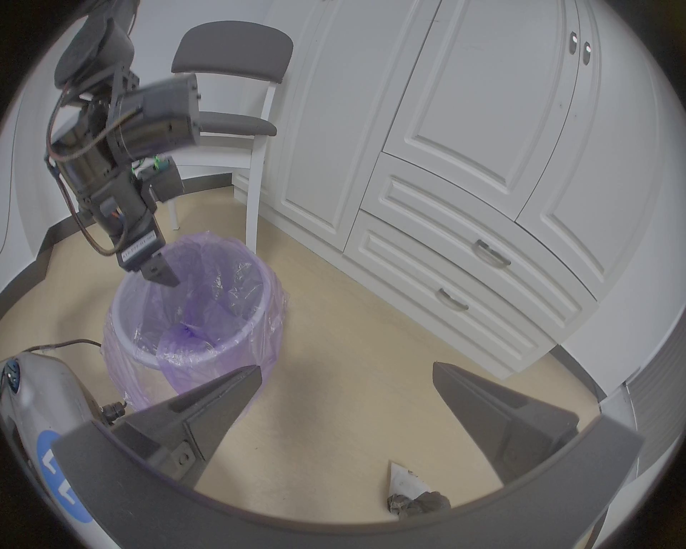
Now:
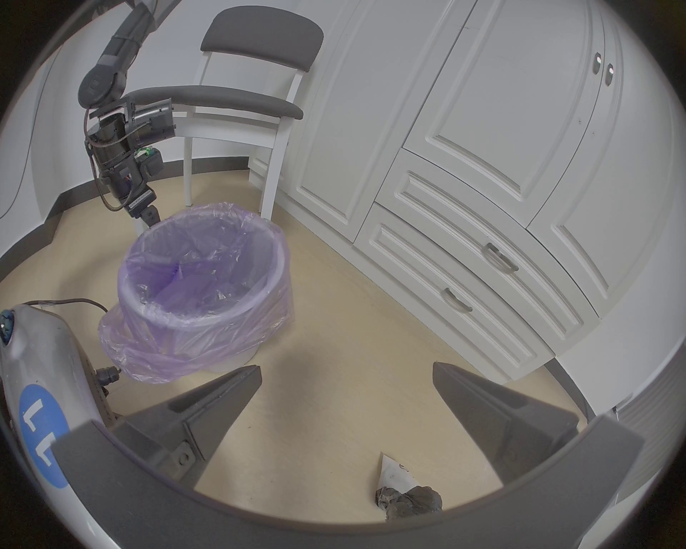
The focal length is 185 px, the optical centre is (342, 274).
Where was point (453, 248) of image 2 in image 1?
[443, 248]
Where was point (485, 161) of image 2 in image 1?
[467, 157]
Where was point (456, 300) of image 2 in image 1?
[451, 300]
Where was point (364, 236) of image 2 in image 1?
[354, 244]
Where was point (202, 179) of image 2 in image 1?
[189, 200]
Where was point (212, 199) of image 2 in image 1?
[199, 220]
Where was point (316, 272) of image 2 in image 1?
[309, 285]
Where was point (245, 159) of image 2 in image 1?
[229, 175]
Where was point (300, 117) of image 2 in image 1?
[274, 133]
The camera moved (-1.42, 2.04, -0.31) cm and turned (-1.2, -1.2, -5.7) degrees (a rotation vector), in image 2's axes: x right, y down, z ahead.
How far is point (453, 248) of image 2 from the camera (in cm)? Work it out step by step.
In image 1: (443, 248)
Lens distortion: too large to triangulate
Depth ≈ 47.2 cm
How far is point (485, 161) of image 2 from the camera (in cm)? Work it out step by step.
In image 1: (467, 157)
Lens distortion: too large to triangulate
Depth ≈ 34.3 cm
